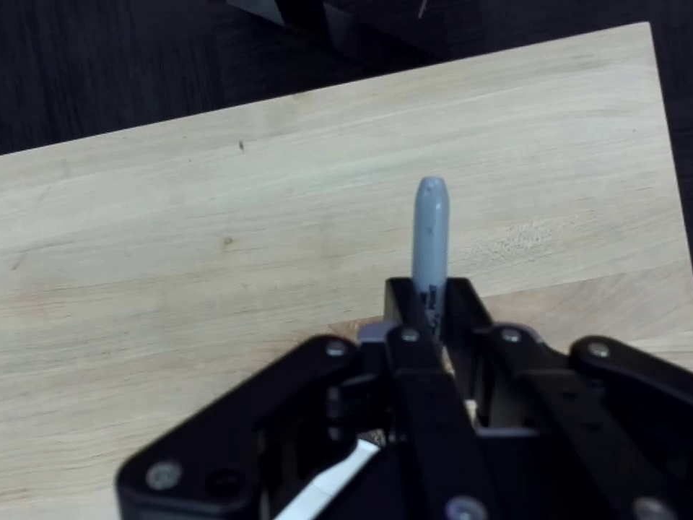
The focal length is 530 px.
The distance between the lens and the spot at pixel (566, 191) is 34 centimeters.
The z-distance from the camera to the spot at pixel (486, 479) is 8 centimeters.
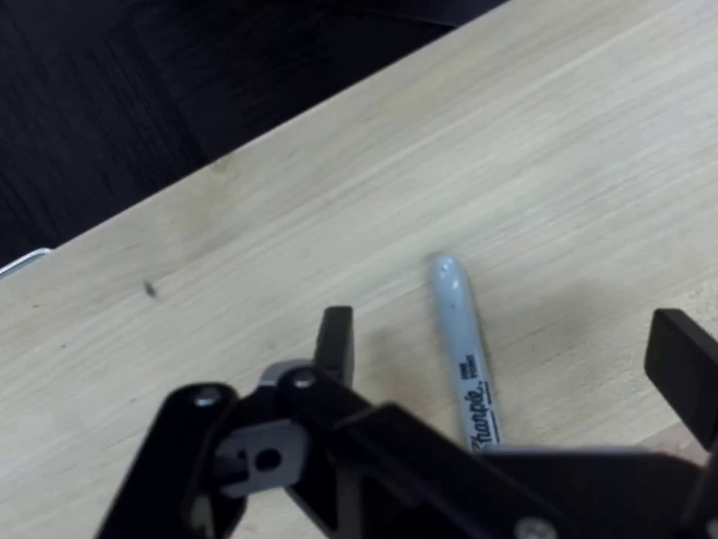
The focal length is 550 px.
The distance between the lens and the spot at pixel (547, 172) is 17 centimeters.
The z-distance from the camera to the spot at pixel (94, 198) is 109 centimeters.
